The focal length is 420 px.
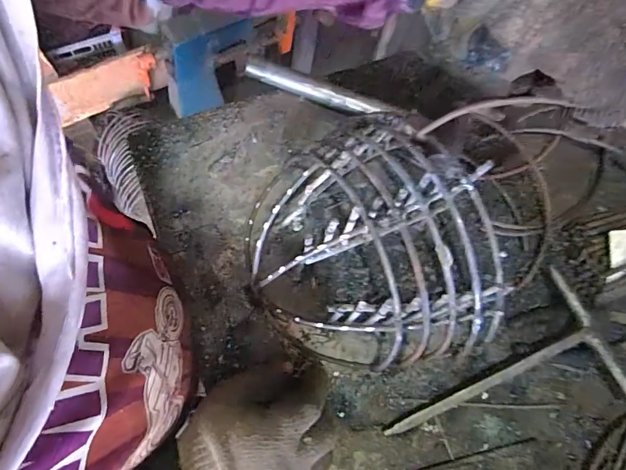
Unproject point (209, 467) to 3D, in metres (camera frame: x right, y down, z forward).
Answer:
(-0.079, 0.176, 0.305)

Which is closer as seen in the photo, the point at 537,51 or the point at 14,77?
the point at 14,77

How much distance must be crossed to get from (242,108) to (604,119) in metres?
0.318

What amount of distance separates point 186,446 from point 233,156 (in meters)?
0.279

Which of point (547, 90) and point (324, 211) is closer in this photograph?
point (547, 90)

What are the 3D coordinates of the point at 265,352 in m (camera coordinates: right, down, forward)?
(-0.047, 0.111, 0.387)

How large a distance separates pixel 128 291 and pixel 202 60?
1.096 metres

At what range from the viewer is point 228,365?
375 millimetres

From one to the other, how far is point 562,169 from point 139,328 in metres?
0.507

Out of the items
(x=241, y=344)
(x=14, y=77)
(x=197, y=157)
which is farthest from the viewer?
(x=197, y=157)

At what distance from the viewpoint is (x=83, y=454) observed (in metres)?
0.218

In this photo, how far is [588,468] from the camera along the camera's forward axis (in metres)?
0.405

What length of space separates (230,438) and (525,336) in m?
0.302

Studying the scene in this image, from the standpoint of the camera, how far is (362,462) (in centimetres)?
37.6

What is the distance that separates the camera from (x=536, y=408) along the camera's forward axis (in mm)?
415

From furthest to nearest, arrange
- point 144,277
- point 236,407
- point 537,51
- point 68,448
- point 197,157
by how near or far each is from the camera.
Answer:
point 197,157
point 236,407
point 144,277
point 537,51
point 68,448

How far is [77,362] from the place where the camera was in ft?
0.713

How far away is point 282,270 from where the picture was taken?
0.353 metres

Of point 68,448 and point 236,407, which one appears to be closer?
point 68,448

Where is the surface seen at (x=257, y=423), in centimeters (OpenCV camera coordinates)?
(-4.3, 14.2, 30.9)

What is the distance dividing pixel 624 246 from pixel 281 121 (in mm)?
357

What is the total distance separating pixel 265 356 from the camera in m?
0.386

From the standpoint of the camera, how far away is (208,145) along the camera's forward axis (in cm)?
43.7
